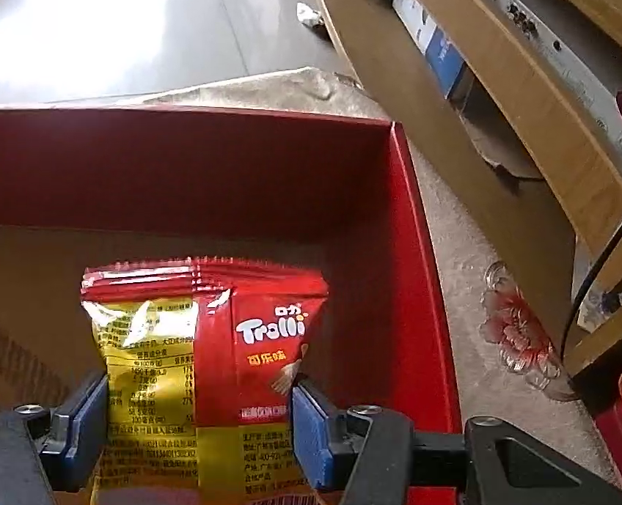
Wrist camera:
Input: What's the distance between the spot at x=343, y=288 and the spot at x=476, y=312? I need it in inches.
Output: 2.6 in.
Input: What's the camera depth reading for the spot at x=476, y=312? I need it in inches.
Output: 9.7 in.
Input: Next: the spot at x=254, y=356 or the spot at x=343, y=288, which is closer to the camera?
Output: The spot at x=254, y=356.
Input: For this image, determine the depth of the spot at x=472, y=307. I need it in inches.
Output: 9.8 in.
